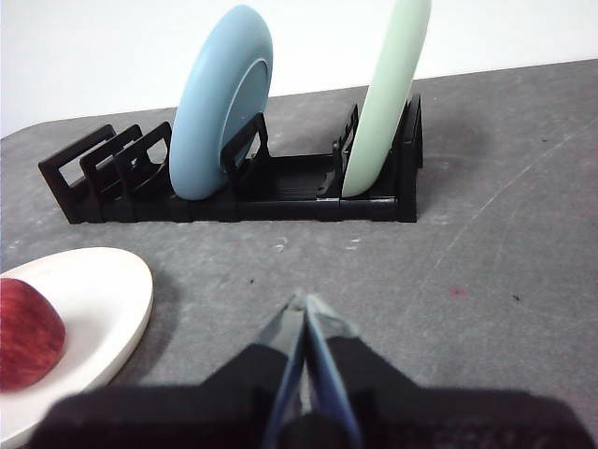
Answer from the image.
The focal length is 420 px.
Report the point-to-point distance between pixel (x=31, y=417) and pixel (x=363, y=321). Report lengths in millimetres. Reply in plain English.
Estimated: 222 mm.
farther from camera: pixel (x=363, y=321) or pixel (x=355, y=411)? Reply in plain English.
Pixel (x=363, y=321) is further away.
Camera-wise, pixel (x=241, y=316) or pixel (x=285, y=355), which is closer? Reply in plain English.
Pixel (x=285, y=355) is nearer the lens.
